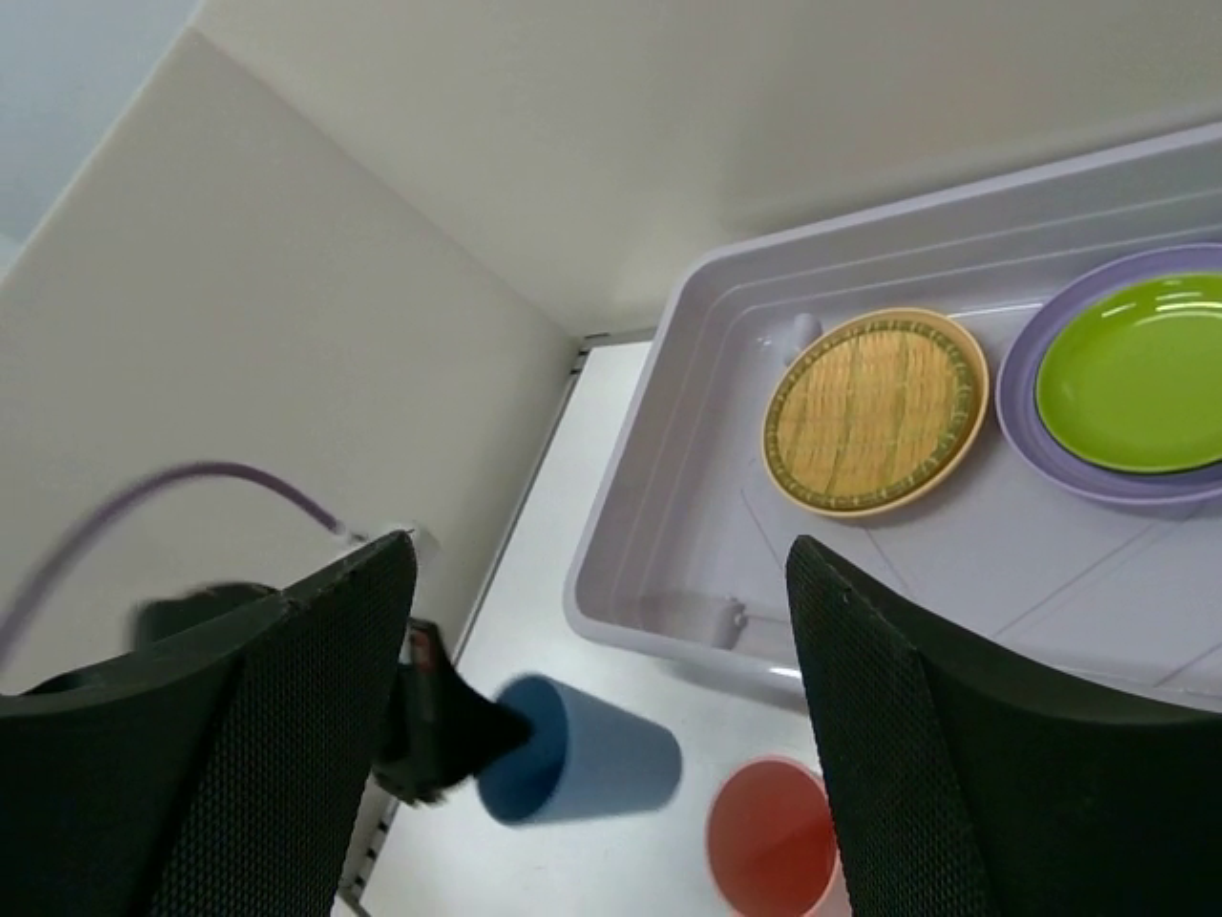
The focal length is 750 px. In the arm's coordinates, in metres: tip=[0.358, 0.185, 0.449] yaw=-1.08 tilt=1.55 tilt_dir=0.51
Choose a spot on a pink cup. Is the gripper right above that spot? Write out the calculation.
Pink cup: pixel (770, 835)
Where the gripper would land: (1114, 867)
Error right in the picture: about -0.174 m
Error up in the picture: about 0.028 m
Picture right, in the arm's axes = (cos(yaw), sin(yaw)) = (cos(-1.08), sin(-1.08)) = (0.471, -0.882)
Picture up, in the arm's axes = (-sin(yaw), cos(yaw)) = (0.882, 0.471)
Move = error right * picture right + error up * picture up = -0.174 * (0.471, -0.882) + 0.028 * (0.882, 0.471) = (-0.057, 0.167) m
Goal = tip + move = (0.358, 0.185) + (-0.057, 0.167) = (0.301, 0.352) m
Length of the move = sqrt((-0.057)^2 + 0.167^2) = 0.176 m
Lined up (within 0.02 m)? 0.176 >= 0.02, so no
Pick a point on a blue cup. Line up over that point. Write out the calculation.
Blue cup: pixel (596, 763)
Where the gripper would land: (1114, 867)
Error right in the picture: about -0.235 m
Error up in the picture: about 0.061 m
Picture right, in the arm's axes = (cos(yaw), sin(yaw)) = (cos(-1.08), sin(-1.08)) = (0.471, -0.882)
Picture up, in the arm's axes = (-sin(yaw), cos(yaw)) = (0.882, 0.471)
Move = error right * picture right + error up * picture up = -0.235 * (0.471, -0.882) + 0.061 * (0.882, 0.471) = (-0.057, 0.236) m
Goal = tip + move = (0.358, 0.185) + (-0.057, 0.236) = (0.301, 0.421) m
Length of the move = sqrt((-0.057)^2 + 0.236^2) = 0.243 m
Lined up already (within 0.02 m)? 0.243 >= 0.02, so no
